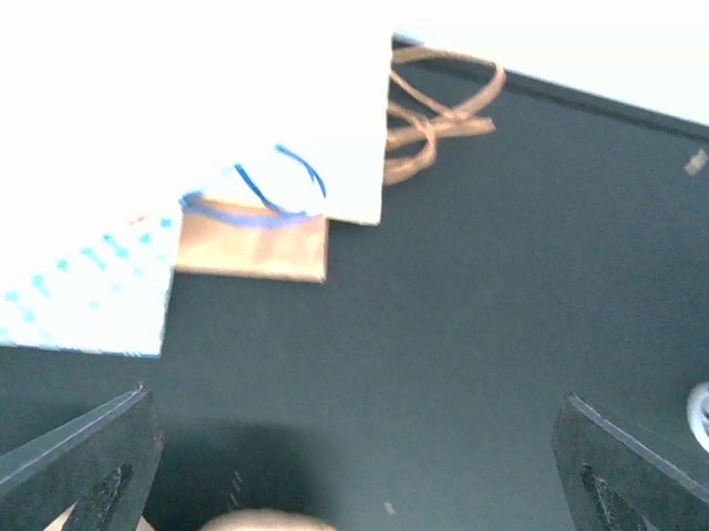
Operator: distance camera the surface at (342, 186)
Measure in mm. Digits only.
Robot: 325
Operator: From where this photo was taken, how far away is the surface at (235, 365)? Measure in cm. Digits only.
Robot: 30.1
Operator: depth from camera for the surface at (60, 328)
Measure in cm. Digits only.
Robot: 27.0
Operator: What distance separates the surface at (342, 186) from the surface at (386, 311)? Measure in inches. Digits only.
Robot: 4.0
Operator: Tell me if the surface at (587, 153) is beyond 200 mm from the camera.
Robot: yes
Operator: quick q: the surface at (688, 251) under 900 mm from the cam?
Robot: yes
